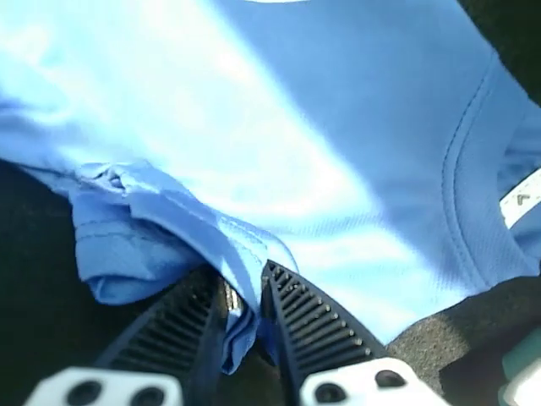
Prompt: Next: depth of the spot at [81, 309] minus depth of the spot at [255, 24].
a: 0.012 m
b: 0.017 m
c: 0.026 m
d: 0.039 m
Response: d: 0.039 m

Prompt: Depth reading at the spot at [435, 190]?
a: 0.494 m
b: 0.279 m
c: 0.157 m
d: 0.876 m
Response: c: 0.157 m

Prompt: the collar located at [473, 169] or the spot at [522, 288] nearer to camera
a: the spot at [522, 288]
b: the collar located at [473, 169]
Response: b: the collar located at [473, 169]

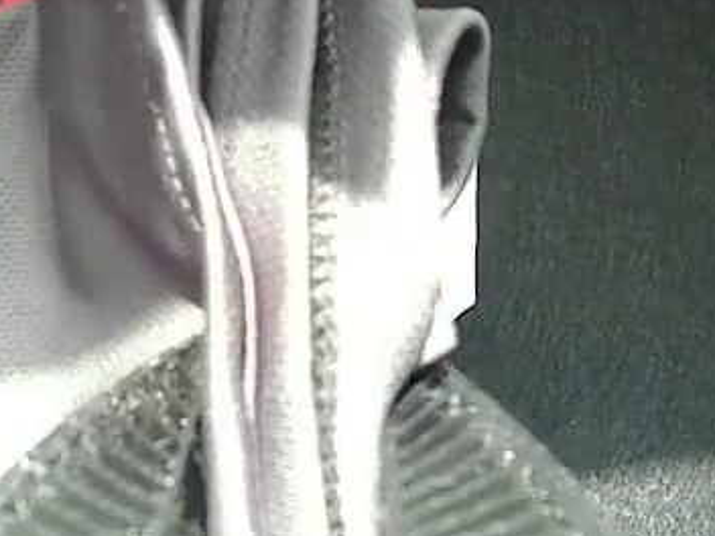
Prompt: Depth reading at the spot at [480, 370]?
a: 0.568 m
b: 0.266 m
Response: b: 0.266 m

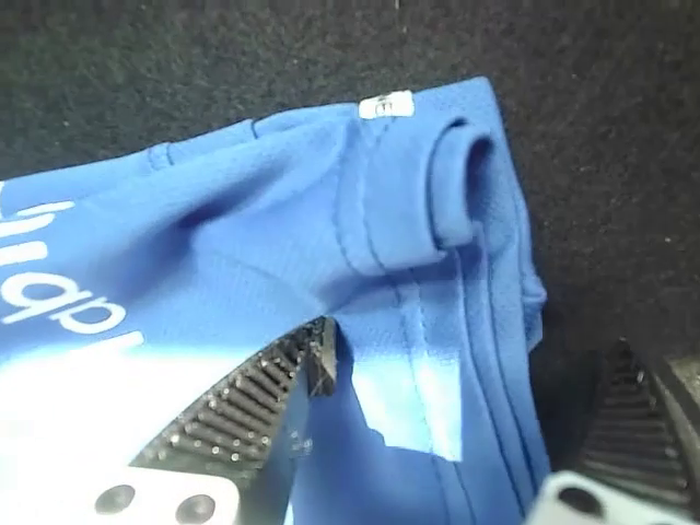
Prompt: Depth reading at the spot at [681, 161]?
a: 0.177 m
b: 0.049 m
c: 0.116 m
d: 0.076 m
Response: c: 0.116 m

